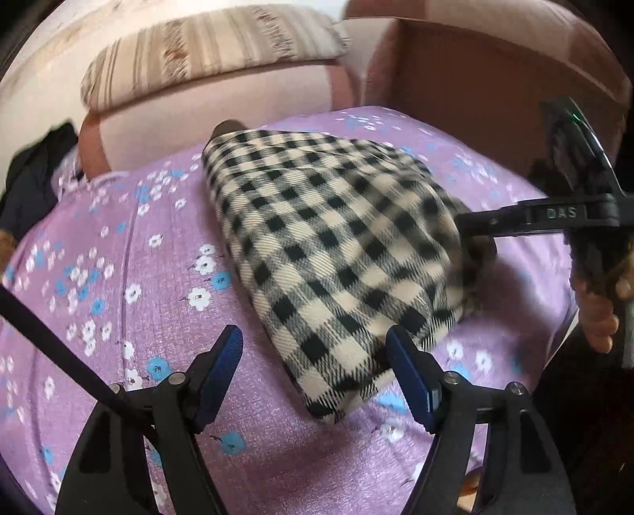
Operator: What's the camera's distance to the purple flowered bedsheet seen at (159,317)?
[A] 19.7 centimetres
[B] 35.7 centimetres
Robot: A
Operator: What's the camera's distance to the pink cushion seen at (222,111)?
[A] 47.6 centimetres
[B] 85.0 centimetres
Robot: A
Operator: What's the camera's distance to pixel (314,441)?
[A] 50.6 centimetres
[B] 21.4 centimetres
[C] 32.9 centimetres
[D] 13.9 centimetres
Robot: D
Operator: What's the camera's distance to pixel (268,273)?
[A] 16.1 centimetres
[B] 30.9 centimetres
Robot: A
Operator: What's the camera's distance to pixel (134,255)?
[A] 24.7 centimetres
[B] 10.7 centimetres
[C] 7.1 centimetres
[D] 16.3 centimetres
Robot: A
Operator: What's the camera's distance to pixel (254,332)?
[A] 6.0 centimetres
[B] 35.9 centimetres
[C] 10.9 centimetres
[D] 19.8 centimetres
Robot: D
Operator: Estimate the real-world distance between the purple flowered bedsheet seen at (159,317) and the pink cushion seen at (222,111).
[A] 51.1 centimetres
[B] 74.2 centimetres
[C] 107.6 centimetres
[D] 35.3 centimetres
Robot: A
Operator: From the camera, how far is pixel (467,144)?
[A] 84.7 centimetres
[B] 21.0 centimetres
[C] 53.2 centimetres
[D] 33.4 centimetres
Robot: C
